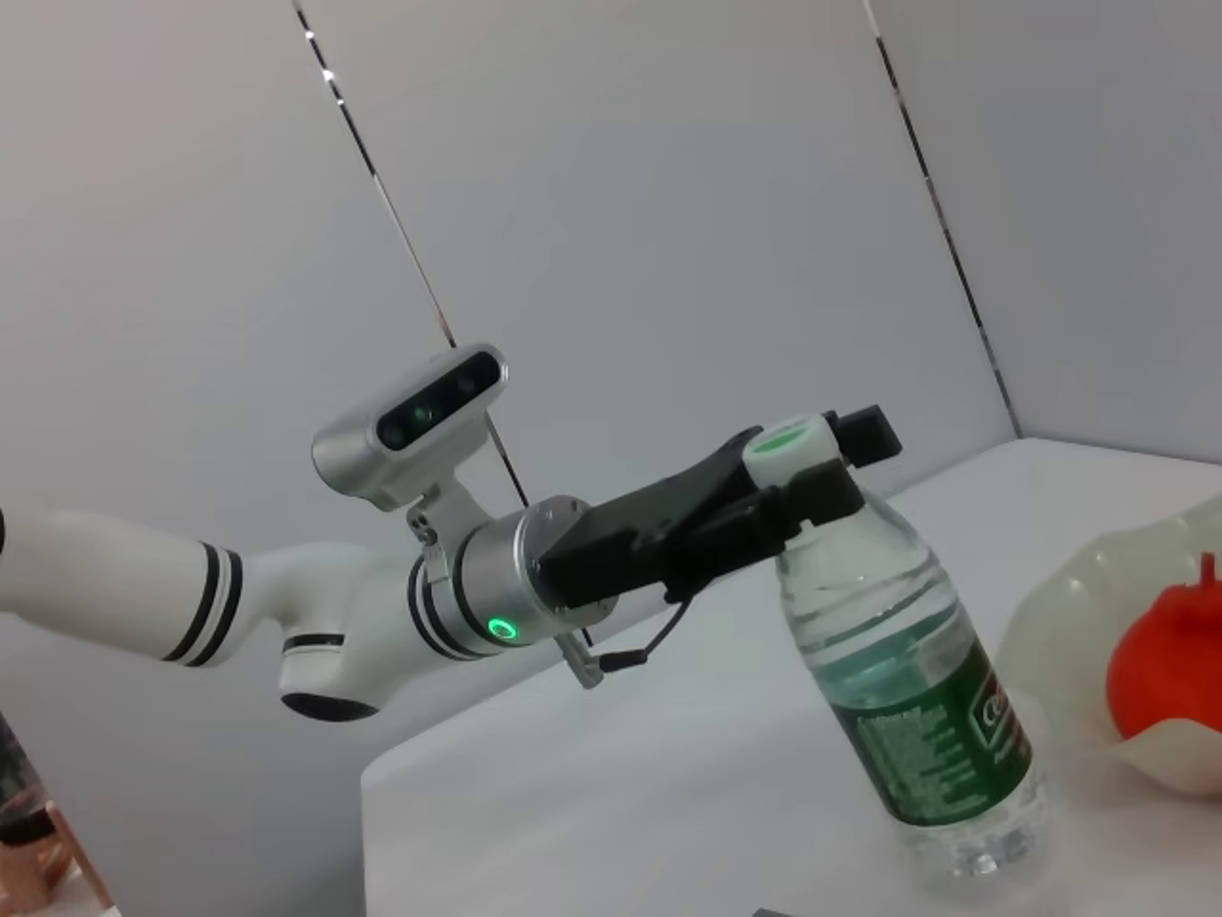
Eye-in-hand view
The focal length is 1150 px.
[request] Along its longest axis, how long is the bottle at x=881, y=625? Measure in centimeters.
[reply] Approx. 15.5 cm.
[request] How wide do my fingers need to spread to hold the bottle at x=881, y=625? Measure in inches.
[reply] Approx. 2.3 in.
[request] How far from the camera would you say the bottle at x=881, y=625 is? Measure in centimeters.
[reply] Approx. 42.3 cm.
